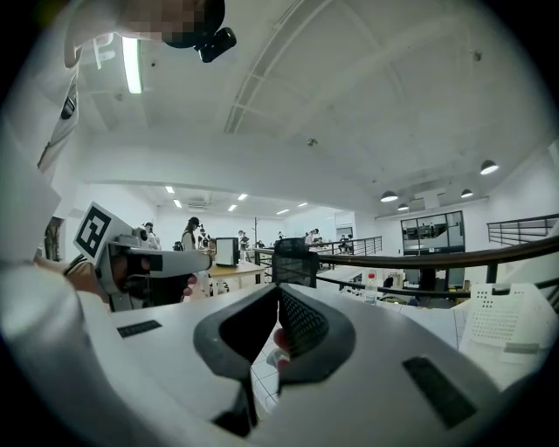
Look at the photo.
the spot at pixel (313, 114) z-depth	2158 mm
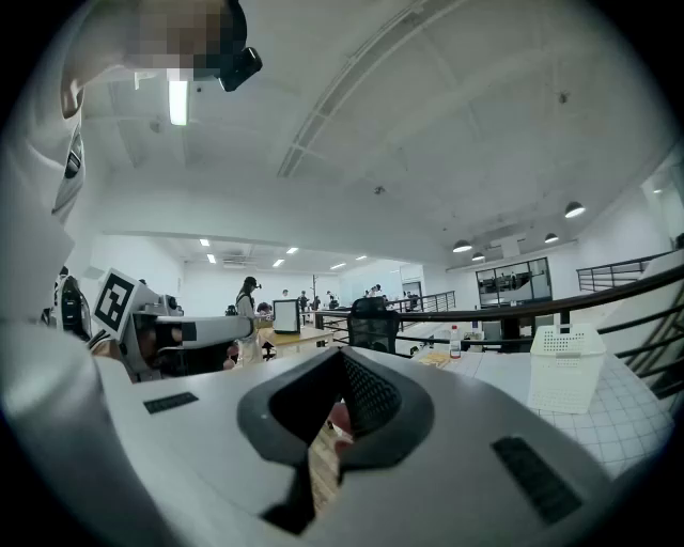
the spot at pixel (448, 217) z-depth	4227 mm
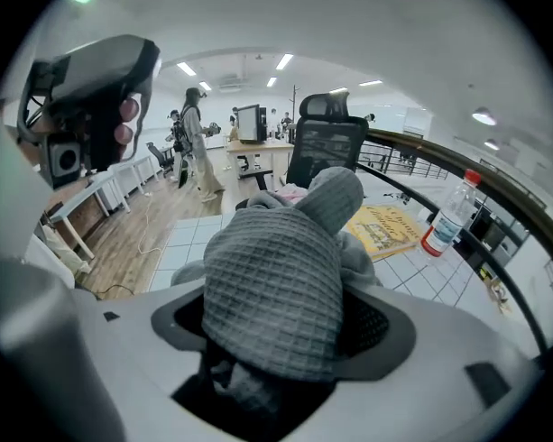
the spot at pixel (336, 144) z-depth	622 mm
